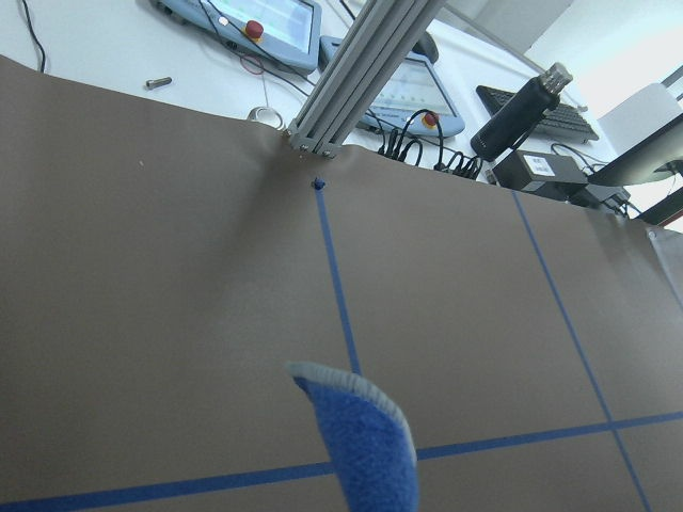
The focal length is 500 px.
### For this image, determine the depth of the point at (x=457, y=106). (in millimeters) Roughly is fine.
1141

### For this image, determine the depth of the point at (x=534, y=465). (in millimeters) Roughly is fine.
561

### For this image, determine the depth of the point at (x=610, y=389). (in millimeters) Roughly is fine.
712

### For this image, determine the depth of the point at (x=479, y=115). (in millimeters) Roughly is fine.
1179

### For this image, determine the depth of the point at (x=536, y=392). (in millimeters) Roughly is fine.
627

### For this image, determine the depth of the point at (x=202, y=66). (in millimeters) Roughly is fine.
782

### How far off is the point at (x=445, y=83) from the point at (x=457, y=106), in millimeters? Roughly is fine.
73

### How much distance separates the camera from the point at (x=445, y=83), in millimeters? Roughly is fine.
1172

